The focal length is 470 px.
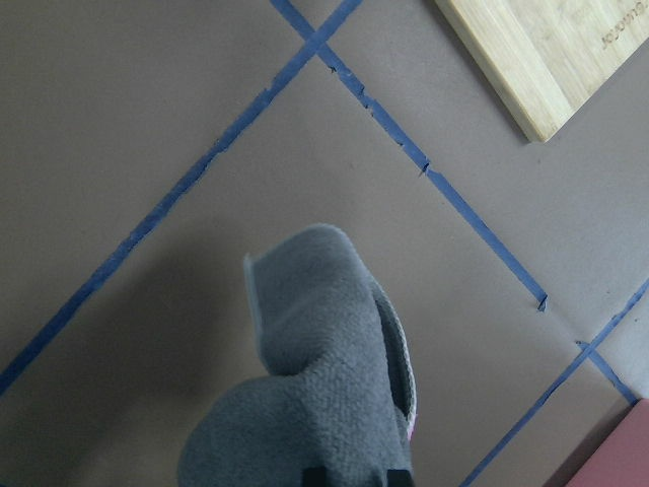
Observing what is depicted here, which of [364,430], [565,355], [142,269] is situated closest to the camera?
[364,430]

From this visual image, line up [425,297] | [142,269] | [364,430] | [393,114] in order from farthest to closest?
[425,297], [393,114], [142,269], [364,430]

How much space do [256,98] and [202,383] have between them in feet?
0.717

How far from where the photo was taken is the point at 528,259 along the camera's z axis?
0.425 m

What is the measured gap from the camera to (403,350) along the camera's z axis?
245 mm

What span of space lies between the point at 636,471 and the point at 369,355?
0.429 m

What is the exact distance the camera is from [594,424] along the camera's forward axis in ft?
1.653

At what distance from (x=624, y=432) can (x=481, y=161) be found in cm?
33.9

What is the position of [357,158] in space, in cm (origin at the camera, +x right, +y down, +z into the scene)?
(2.5, -6.6, 35.7)

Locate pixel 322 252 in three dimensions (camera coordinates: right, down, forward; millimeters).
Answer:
(-1, 3, 247)

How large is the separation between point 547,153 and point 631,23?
118mm

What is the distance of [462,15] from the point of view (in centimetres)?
33.7

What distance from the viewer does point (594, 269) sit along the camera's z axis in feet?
1.473

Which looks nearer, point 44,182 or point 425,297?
point 44,182

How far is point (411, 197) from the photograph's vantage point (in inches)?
14.87

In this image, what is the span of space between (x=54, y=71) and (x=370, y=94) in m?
0.209

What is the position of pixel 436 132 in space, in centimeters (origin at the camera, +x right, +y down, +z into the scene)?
(8.7, -8.9, 36.9)

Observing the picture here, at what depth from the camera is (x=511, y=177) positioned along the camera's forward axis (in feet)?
1.308

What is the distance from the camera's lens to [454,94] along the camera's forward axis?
1.199 feet

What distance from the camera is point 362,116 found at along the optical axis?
35.0 centimetres

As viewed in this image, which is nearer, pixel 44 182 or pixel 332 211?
pixel 44 182

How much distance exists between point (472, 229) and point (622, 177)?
158mm
